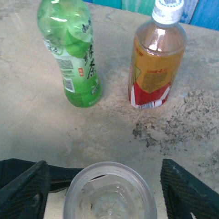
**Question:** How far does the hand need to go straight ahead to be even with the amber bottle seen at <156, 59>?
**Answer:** 15.2 cm

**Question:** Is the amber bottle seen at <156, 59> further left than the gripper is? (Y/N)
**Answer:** N

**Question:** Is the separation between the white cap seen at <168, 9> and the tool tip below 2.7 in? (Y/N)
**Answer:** N

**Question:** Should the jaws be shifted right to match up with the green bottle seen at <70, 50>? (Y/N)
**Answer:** N

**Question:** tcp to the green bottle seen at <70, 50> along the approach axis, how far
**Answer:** 15.4 cm

